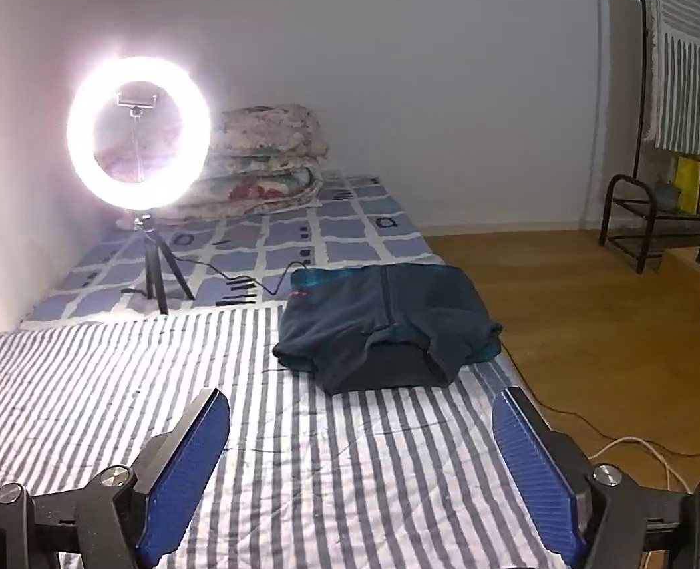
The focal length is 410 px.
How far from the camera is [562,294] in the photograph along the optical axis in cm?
158.8

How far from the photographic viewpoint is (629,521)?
0.063 meters

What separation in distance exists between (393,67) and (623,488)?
1.922m

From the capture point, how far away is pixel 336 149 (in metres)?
1.847

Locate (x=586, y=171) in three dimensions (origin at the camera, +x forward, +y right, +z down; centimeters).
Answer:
(198.3, 132.4, -64.6)

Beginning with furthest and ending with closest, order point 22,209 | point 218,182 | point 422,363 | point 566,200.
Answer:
point 566,200 → point 218,182 → point 22,209 → point 422,363

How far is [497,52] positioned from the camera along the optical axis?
1667mm

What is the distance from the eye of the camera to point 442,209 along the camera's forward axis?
203.8 centimetres

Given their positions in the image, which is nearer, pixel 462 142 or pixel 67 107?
pixel 67 107

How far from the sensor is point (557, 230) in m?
2.169

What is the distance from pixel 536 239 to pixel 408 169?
816 millimetres

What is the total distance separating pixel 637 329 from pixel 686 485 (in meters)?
0.748

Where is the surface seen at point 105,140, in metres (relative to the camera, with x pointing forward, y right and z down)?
(0.720, -0.515, -0.306)

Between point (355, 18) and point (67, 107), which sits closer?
point (67, 107)

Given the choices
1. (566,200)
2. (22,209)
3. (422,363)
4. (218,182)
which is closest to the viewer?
(422,363)

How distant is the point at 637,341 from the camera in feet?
4.184

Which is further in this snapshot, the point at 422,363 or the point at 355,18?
the point at 355,18

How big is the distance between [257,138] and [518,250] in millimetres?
1361

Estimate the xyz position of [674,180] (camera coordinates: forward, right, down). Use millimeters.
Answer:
(1706, 1787, -592)

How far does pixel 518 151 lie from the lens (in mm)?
1917

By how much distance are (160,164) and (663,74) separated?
2.089m

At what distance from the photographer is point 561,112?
5.971ft

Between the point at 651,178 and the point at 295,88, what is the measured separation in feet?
6.296
